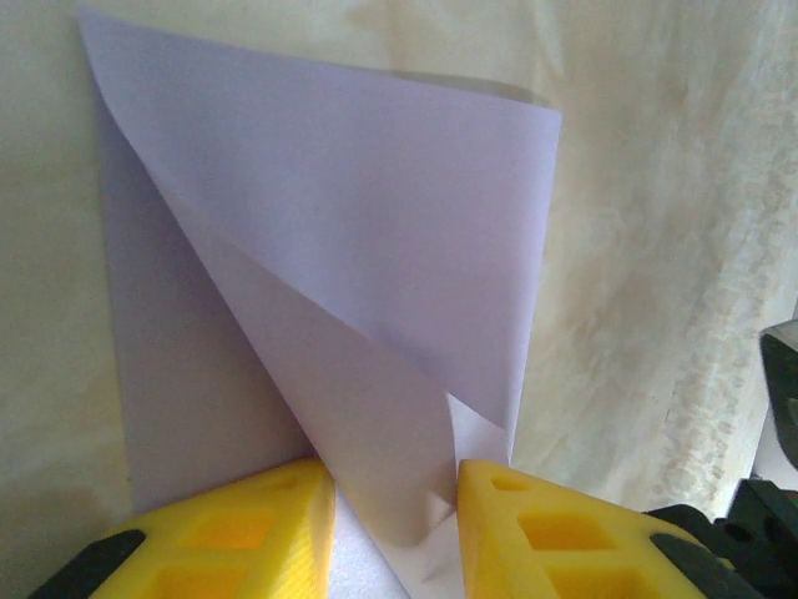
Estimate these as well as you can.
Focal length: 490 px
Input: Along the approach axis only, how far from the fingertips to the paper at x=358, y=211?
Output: About 13 millimeters.
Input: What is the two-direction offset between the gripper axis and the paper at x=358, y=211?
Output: You'd move 6 millimeters left and 49 millimeters up.
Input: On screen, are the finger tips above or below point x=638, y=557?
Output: The finger tips appear above point x=638, y=557 in the shot.
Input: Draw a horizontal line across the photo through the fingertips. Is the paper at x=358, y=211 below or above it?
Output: The paper at x=358, y=211 appears above the fingertips in the photo.
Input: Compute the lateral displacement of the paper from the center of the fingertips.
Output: Close to 6 millimeters left.
